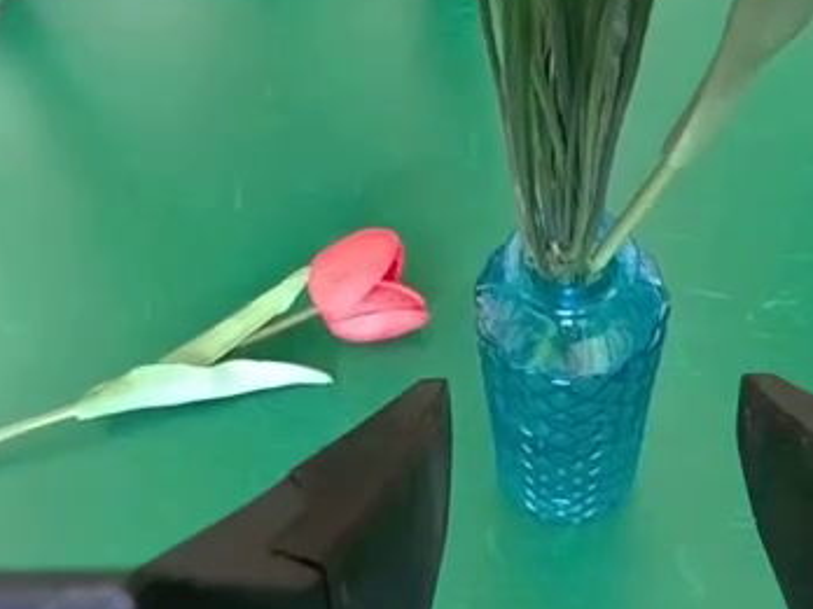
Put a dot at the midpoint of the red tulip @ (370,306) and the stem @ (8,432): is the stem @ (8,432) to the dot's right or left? left
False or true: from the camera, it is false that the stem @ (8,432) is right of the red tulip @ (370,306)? true
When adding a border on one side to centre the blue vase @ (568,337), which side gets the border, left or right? right
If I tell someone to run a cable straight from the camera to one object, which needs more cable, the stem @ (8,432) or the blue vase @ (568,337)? the stem
